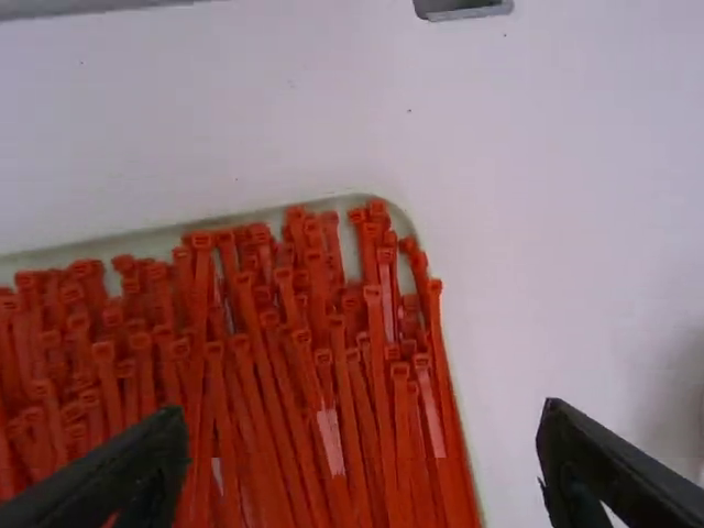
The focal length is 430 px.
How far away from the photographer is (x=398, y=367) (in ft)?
0.71

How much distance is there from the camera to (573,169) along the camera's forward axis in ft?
0.87

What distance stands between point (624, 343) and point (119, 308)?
0.28 meters

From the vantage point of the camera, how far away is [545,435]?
0.09m

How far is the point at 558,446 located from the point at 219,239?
179 millimetres

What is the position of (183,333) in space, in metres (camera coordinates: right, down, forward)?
(-0.085, 0.031, 0.204)

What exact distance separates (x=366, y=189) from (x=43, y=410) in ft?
0.62

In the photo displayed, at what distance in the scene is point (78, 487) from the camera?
6.0 cm

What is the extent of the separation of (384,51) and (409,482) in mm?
243

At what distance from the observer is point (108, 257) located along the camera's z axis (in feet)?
0.70

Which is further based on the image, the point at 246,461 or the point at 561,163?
the point at 561,163

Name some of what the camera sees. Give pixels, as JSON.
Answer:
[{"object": "ties", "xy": [275, 363]}]

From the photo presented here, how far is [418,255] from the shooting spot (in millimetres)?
226

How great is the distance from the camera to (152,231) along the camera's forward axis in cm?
21.6

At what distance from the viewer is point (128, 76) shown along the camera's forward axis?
0.24 meters

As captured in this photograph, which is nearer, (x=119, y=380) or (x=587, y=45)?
(x=119, y=380)

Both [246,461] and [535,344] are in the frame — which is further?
[535,344]

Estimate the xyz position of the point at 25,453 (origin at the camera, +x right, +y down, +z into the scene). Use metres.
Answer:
(-0.149, 0.083, 0.190)
